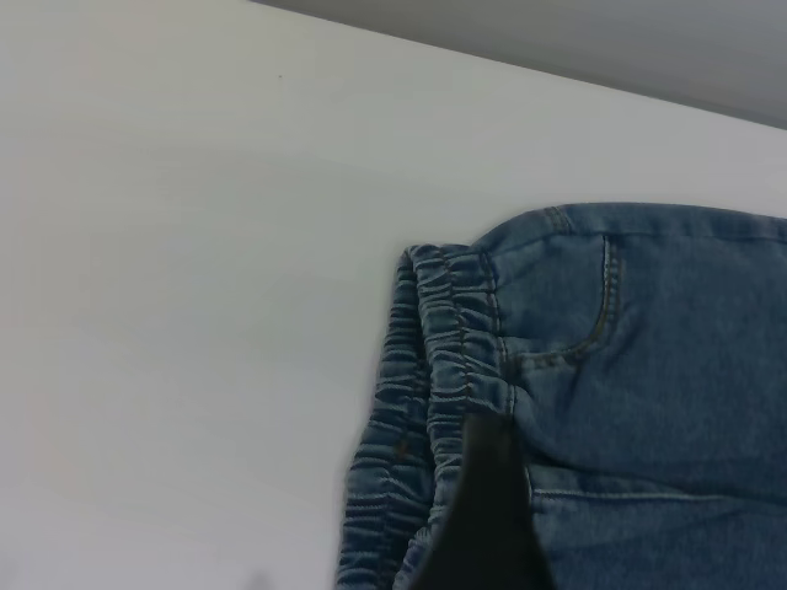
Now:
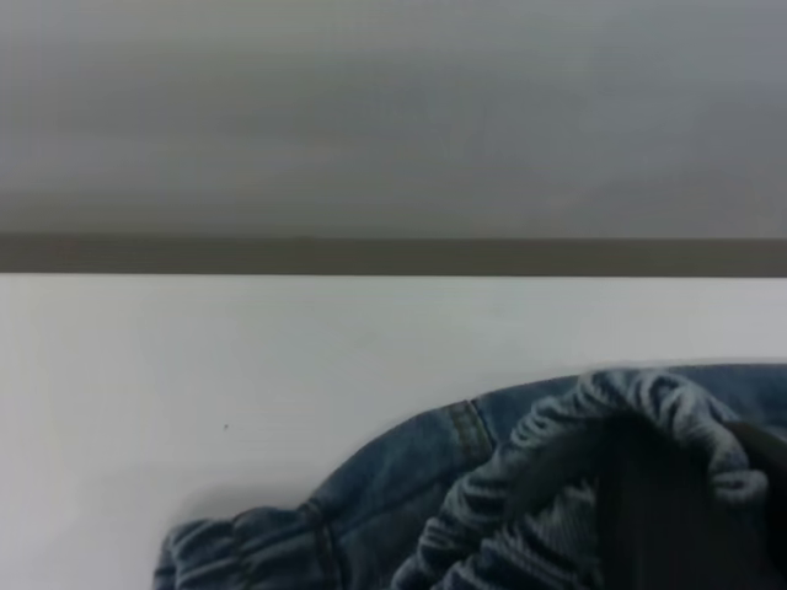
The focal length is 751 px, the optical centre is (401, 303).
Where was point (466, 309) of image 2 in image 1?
[560, 96]
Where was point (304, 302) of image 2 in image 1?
[478, 74]
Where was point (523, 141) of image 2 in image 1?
[600, 30]
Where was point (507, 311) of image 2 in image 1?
[581, 102]
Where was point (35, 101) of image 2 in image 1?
out of view
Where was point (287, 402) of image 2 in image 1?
[466, 112]
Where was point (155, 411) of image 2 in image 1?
[404, 100]
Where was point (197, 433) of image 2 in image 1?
[423, 114]
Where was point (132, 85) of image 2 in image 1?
out of view
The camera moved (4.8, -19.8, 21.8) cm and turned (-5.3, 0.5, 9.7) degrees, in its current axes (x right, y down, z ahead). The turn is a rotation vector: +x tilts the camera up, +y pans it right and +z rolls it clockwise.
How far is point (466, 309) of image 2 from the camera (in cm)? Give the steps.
In image 1: (560, 96)
Lens distortion: small
Corrected for the turn = (560, 96) rotated by (5.3, -0.5, -9.7) degrees = (514, -5)
Shift in y = -5 - 309 = -314 px
Pixels from centre = -5 - 303 = -308 px
Depth = (focal length * move down - pixels from centre * move ahead) / shift = (751 * (-19.8) - (-308) * 21.8) / (-314) = (-14869.8 - (-6714.4)) / (-314) = -8155.4 / (-314) = 26.0 cm
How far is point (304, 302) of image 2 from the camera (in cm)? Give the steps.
In image 1: (478, 74)
Lens distortion: small
Corrected for the turn = (478, 74) rotated by (5.3, -0.5, -9.7) degrees = (427, -13)
Shift in y = -13 - 302 = -315 px
Pixels from centre = -13 - 303 = -316 px
Depth = (focal length * move down - pixels from centre * move ahead) / shift = (751 * (-19.8) - (-316) * 21.8) / (-315) = (-14869.8 - (-6888.8)) / (-315) = -7981 / (-315) = 25.3 cm
